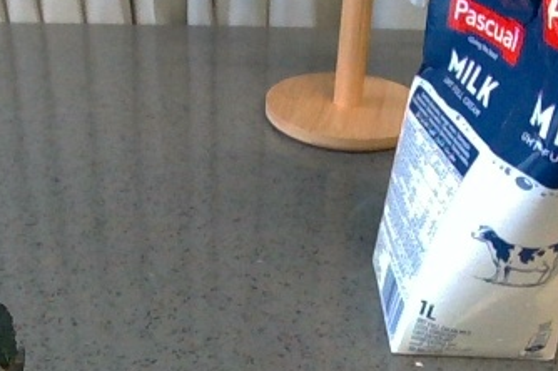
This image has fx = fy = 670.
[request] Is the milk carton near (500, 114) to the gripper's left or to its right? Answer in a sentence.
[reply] Relative to the end effector, the milk carton falls on the right.
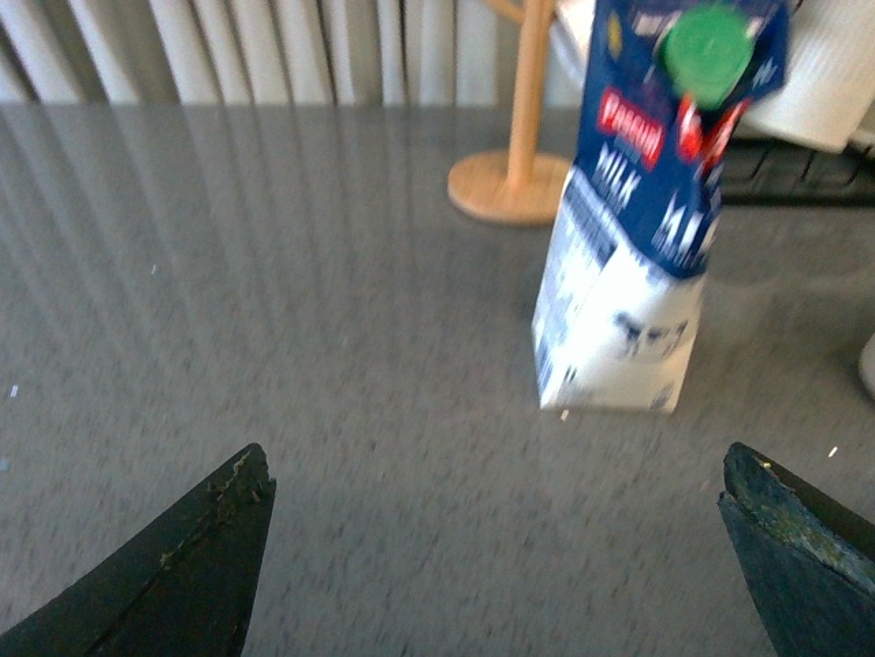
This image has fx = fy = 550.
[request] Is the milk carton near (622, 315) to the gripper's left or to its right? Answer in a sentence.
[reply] Relative to the end effector, the milk carton near (622, 315) falls on the right.
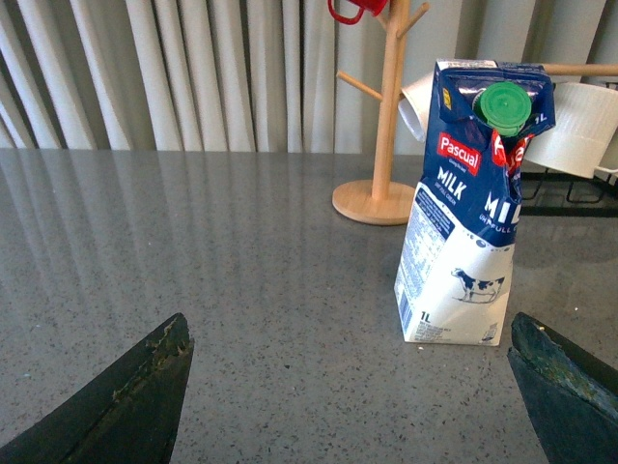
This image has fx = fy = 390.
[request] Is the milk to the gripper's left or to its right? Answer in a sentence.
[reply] Relative to the end effector, the milk falls on the right.
